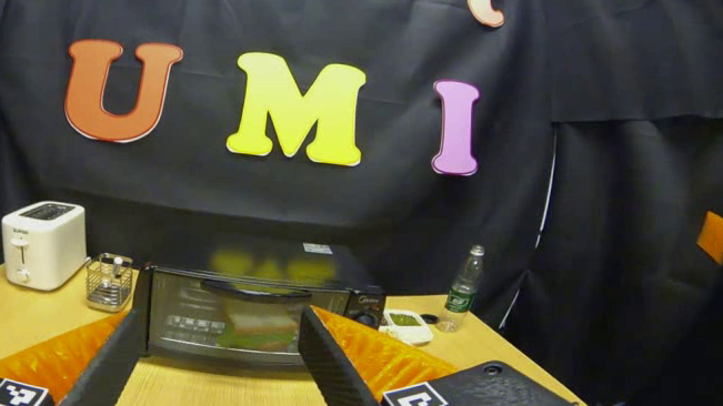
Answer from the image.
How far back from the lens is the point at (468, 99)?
About 93.1 cm
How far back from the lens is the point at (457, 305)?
About 67.9 cm
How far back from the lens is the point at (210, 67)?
About 72.2 cm
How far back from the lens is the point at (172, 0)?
About 66.3 cm
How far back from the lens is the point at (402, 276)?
About 97.7 cm
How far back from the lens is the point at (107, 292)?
About 48.2 cm
